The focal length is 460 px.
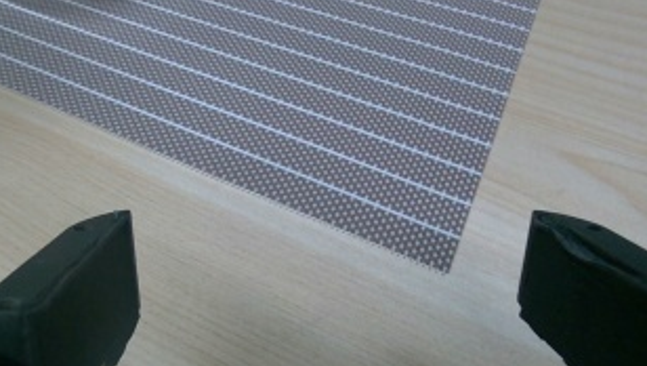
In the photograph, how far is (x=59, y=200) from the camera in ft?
0.469

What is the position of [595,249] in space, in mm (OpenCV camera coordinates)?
(44, 11, 78)

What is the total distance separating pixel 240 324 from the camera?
0.410 feet

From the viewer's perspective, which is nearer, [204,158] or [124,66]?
[204,158]

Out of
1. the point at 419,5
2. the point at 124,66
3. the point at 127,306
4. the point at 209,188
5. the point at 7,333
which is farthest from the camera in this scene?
the point at 419,5

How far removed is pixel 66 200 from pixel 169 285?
4.8cm

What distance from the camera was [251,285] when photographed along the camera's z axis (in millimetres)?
131

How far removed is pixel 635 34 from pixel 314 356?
18.0 centimetres

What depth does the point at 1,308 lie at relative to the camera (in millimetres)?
55

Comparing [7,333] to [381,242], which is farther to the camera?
[381,242]

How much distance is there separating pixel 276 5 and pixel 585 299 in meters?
0.165

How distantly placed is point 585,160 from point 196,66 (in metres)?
0.143

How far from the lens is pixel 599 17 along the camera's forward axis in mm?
199

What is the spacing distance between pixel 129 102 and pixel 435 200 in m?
0.115

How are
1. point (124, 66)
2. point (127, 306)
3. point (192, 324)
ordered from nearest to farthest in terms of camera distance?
1. point (127, 306)
2. point (192, 324)
3. point (124, 66)

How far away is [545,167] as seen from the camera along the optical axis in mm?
158

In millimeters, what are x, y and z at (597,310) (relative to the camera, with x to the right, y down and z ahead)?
(43, 20, 75)

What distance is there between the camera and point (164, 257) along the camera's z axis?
0.135 m

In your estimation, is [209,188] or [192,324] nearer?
[192,324]

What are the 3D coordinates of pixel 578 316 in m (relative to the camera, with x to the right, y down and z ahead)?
(0.042, 0.022, 0.079)

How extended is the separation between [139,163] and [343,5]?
4.28 inches

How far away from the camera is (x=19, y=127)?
15.8 centimetres

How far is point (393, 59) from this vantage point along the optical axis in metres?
0.182
